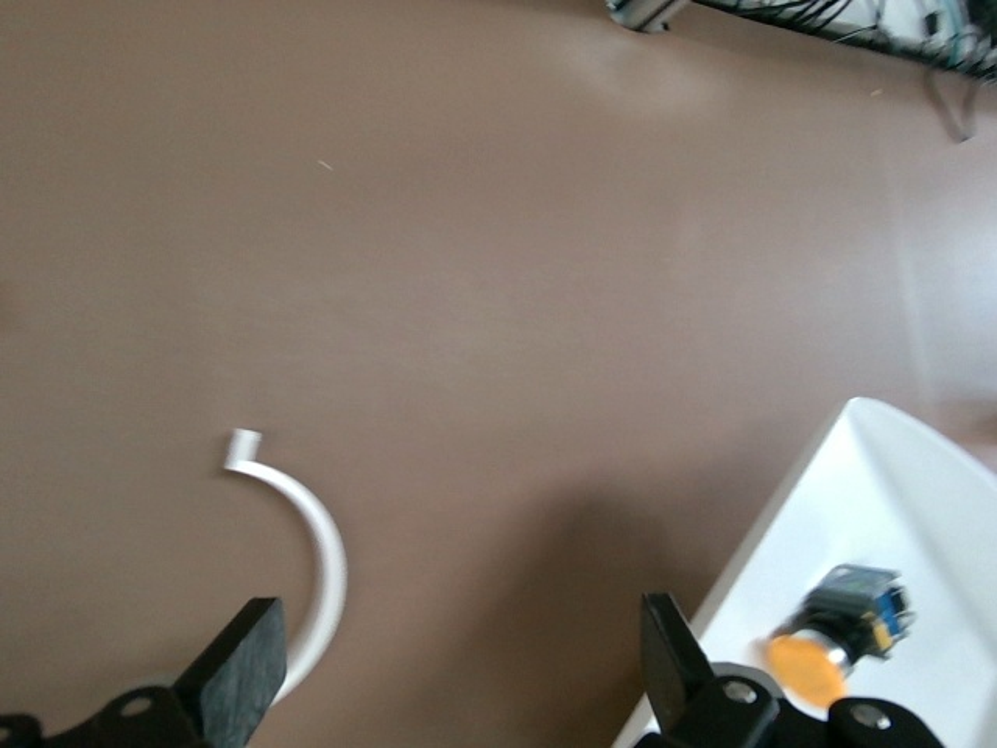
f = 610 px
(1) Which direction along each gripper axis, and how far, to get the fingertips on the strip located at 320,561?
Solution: 112 mm left, 78 mm down and 229 mm forward.
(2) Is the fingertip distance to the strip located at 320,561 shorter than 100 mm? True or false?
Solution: False.
